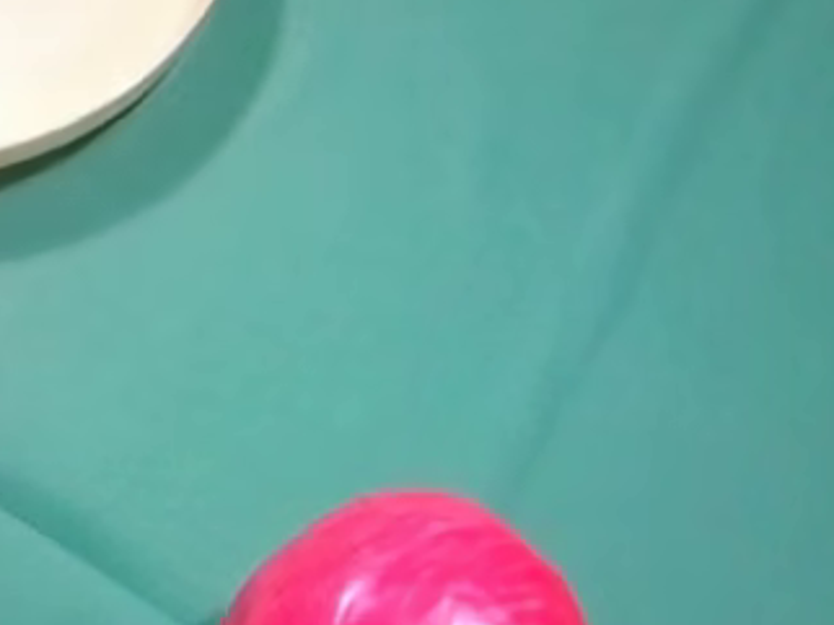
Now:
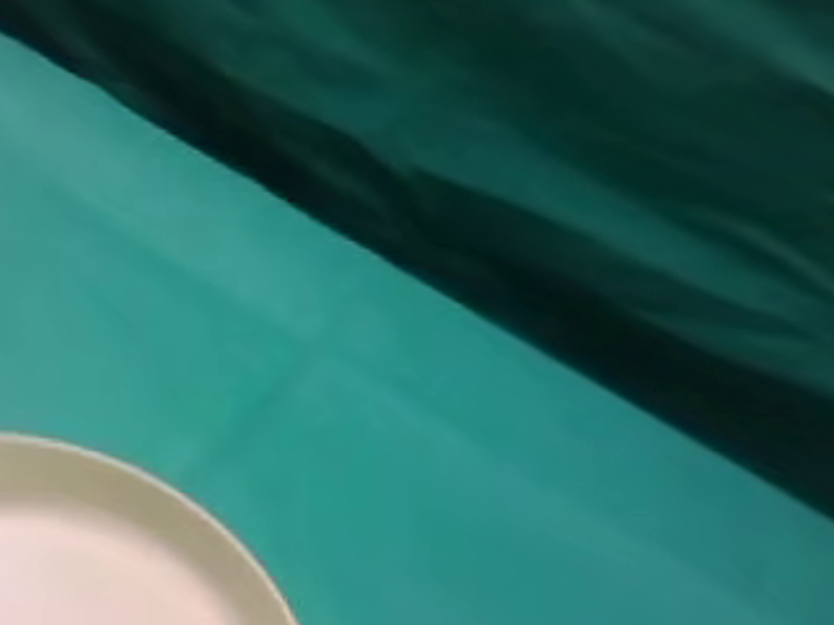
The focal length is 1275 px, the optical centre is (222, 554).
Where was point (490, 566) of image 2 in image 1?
out of view
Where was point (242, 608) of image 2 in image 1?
out of view
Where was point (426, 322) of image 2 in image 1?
out of view
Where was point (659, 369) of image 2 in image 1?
out of view
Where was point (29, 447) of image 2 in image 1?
out of view
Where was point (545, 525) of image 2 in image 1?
out of view
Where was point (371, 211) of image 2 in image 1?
out of view
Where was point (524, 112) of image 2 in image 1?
out of view
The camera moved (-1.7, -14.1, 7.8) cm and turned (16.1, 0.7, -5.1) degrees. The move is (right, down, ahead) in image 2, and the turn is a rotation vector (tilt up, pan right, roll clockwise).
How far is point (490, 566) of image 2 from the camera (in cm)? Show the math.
In image 1: out of view, so can't triangulate
Depth ~ 36.5 cm
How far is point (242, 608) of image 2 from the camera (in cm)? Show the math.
In image 1: out of view, so can't triangulate
Depth ~ 34.1 cm
